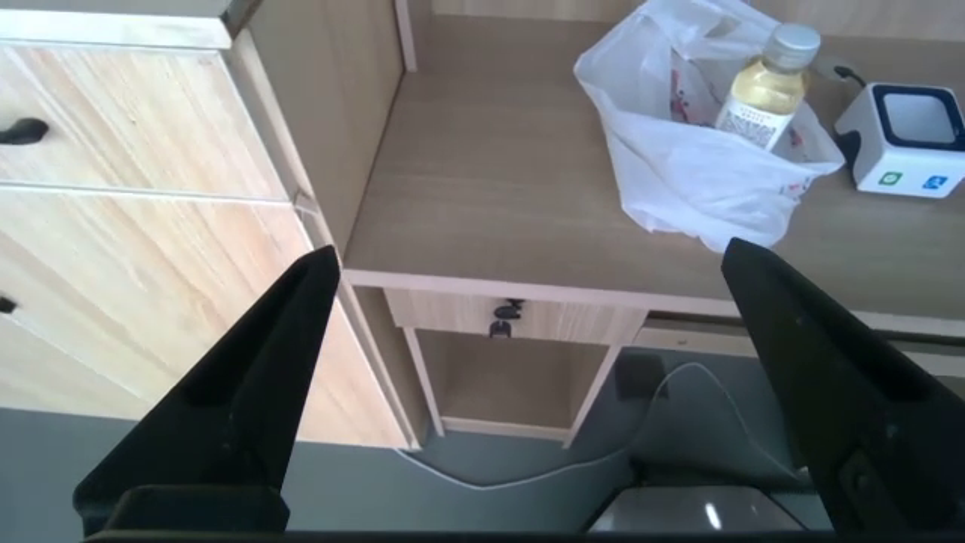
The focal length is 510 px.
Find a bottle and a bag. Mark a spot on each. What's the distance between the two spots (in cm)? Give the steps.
Bottle: pixel (769, 89), depth ≈ 43.7 cm
Bag: pixel (715, 189), depth ≈ 46.6 cm
Offset across the image ≈ 8.9 cm
Depth offset = 46.6 − 43.7 = 2.9 cm
Straight-line distance = √(offset across the image² + depth offset²) = √(8.9² + 2.9²) = 9.4 cm
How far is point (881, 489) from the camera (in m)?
0.079
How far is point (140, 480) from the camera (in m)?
0.071
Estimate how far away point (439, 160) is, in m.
0.581
